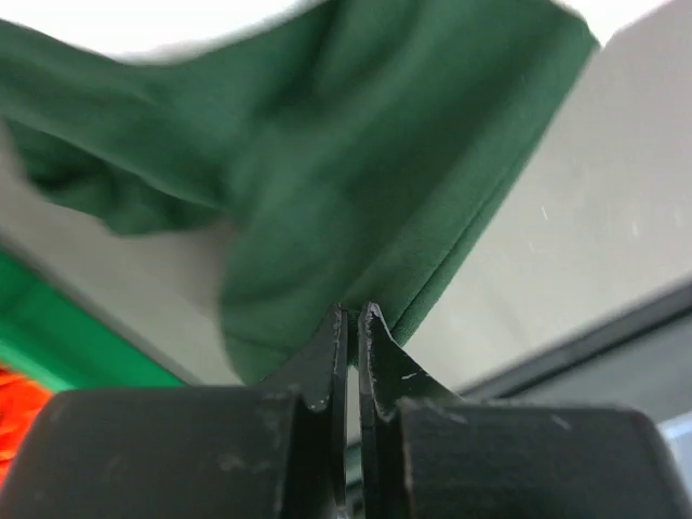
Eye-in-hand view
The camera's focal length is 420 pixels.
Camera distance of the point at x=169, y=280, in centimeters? 25.8
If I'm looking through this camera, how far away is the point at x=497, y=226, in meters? 0.254
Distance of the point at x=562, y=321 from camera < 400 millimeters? yes
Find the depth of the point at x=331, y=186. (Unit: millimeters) 186
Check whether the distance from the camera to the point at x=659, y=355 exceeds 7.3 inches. yes
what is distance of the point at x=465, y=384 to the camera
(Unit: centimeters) 33.5
